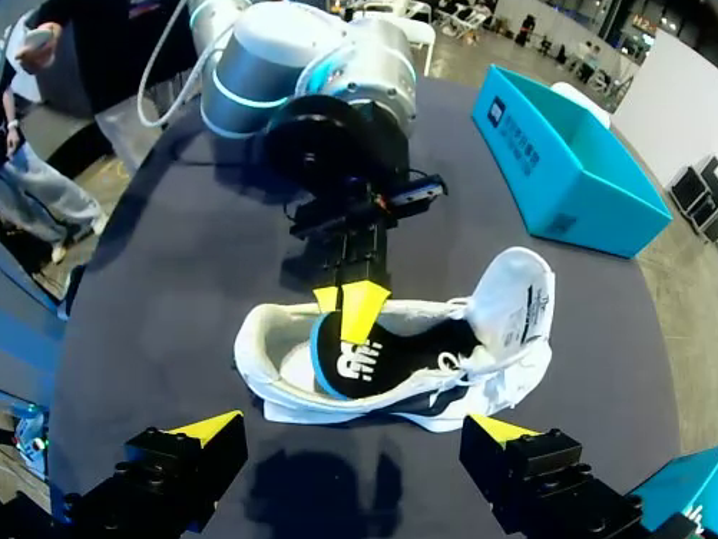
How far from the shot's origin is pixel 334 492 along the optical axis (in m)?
0.21

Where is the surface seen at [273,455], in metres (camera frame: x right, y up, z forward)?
(-0.076, -0.161, 0.221)

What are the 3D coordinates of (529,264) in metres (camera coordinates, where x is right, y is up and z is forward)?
(0.094, 0.005, 0.149)

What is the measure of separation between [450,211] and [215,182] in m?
0.34

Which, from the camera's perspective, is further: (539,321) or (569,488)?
(539,321)

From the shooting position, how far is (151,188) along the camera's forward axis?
1.251 feet

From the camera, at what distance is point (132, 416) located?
214 millimetres

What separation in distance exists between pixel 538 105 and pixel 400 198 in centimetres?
62.6

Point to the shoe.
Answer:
[479, 371]

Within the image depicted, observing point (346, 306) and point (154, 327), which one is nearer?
point (346, 306)

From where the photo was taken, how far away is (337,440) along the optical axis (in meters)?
0.23

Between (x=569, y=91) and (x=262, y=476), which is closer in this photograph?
(x=262, y=476)

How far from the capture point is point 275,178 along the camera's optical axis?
40.4 cm

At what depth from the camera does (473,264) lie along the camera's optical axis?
35.8cm

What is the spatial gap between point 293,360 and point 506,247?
1.048ft

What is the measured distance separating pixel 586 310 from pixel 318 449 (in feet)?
1.32

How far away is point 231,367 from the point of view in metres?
0.26

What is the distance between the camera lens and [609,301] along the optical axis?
1.192ft
